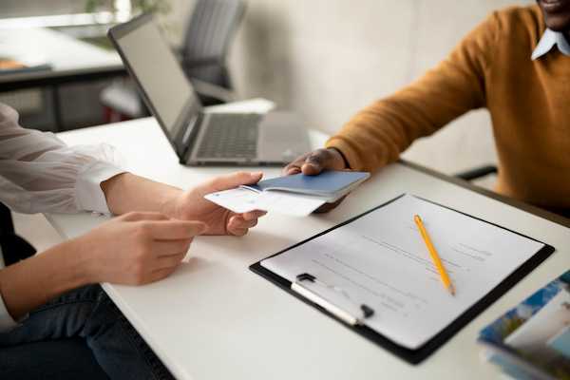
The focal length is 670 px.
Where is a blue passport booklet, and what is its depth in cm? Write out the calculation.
Location: (313, 184)
Endpoints: (240, 186), (370, 175)
Size in the image = sqrt((370 - 240)**2 + (186 - 175)**2) = 130 px
True size ~ 15.4 cm
Depth = focal length * true size / size in the image = 670 * 15.4 / 130 = 79.4 cm
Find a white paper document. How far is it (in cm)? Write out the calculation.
Location: (408, 265)
Endpoints: (261, 265), (542, 246)
Size in the image = sqrt((542 - 261)**2 + (265 - 246)**2) = 282 px
True size ~ 32.4 cm
Depth = focal length * true size / size in the image = 670 * 32.4 / 282 = 77.0 cm
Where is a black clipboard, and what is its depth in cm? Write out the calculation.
Location: (440, 336)
Endpoints: (252, 268), (537, 265)
Size in the image = sqrt((537 - 252)**2 + (268 - 265)**2) = 285 px
True size ~ 29.2 cm
Depth = focal length * true size / size in the image = 670 * 29.2 / 285 = 68.6 cm
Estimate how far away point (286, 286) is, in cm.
73.8
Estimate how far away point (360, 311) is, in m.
0.690
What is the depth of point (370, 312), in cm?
68.8
